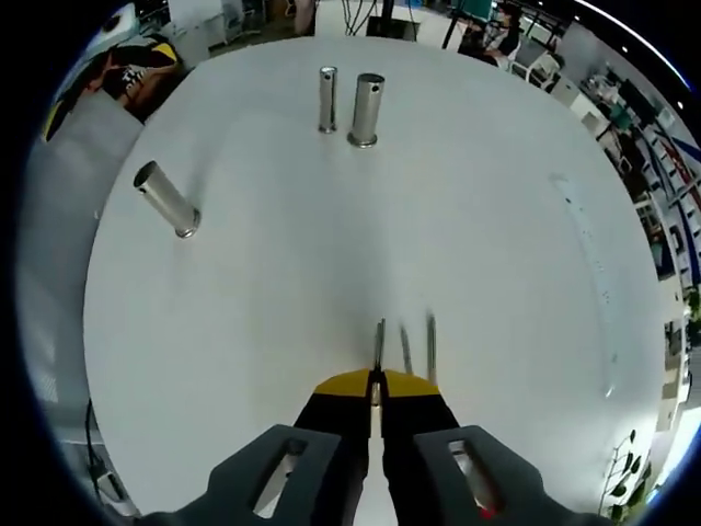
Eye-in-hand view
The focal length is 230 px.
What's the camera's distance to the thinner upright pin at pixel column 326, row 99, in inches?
I'd say 5.9 inches.
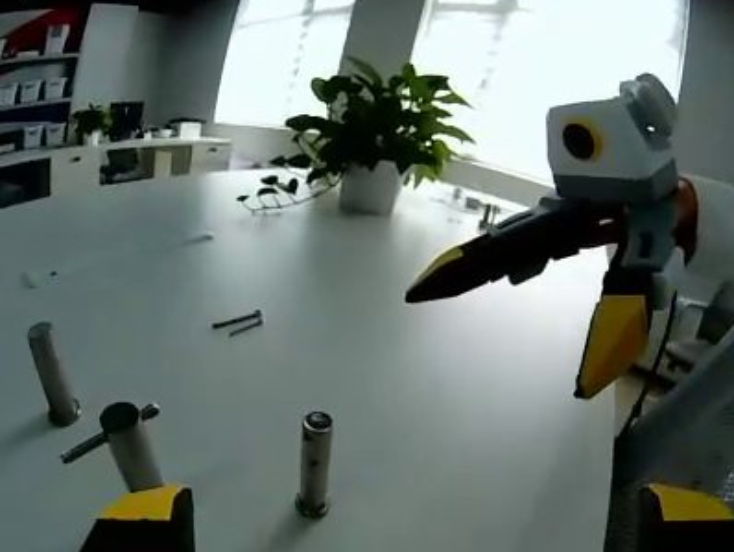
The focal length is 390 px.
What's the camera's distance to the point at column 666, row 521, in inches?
I'd say 2.3 inches.
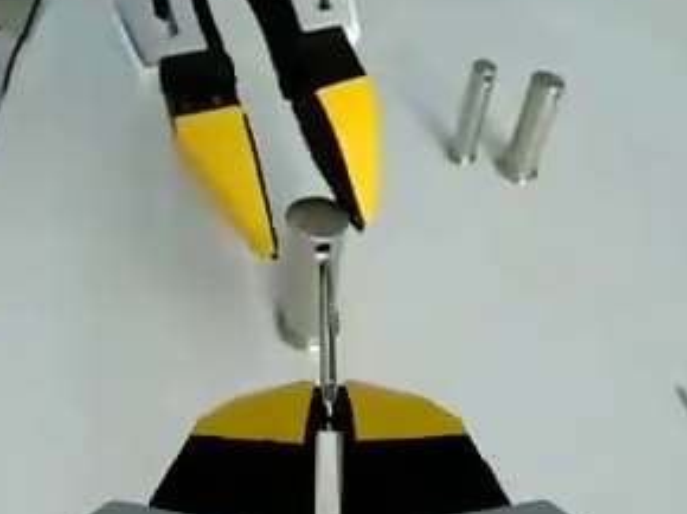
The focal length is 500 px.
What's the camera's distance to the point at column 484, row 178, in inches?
I'd say 11.0 inches.
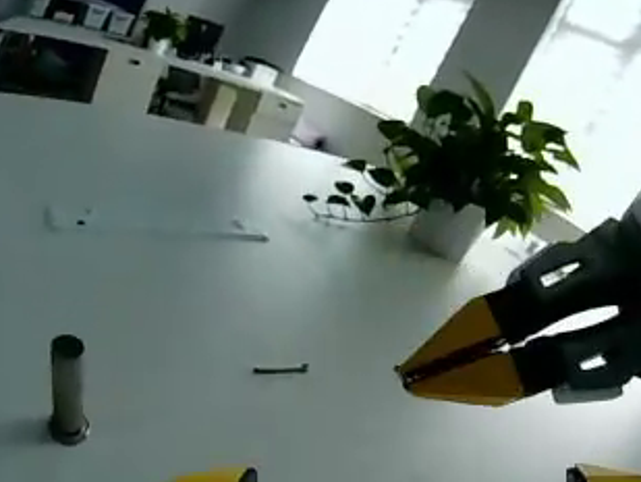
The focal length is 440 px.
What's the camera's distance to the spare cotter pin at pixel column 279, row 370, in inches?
I'd say 13.6 inches.
